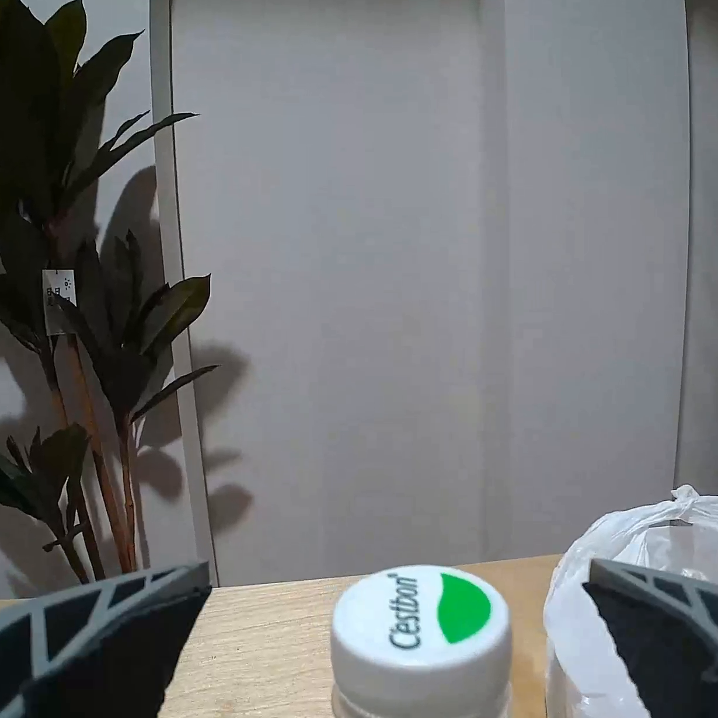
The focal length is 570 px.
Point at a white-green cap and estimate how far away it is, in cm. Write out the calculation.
Pixel: (402, 676)
Edges: (331, 654), (511, 654)
Apparent size = 511 - 331 = 180 px
Physical size ~ 3.0 cm
Distance = focal length * physical size / apparent size = 570 * 3.0 / 180 = 9.5 cm
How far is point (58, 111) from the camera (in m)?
0.930
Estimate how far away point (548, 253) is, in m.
1.384
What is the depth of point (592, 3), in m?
1.268
